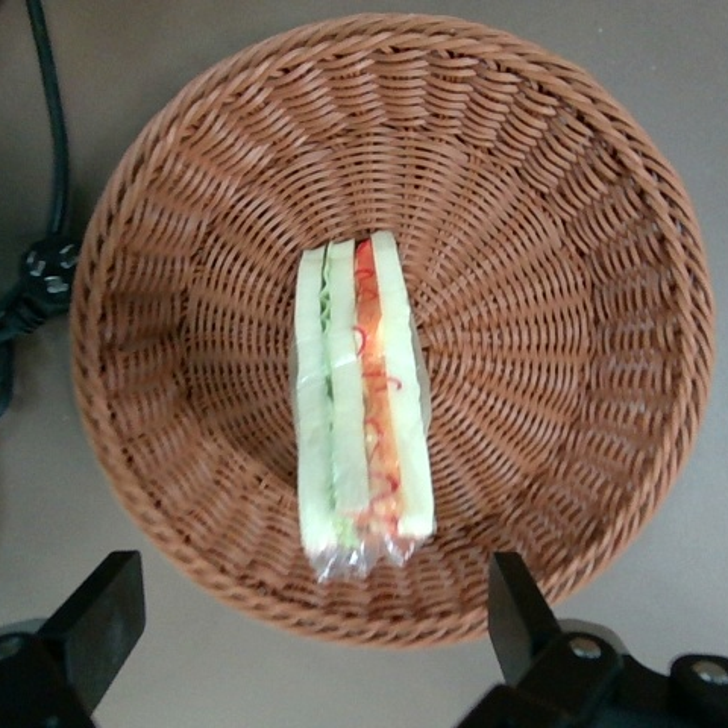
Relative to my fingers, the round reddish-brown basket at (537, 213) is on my right.
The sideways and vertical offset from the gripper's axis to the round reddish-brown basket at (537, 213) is 10 cm to the right and 11 cm up.
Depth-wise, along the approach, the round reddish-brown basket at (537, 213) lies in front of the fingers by 15 cm.
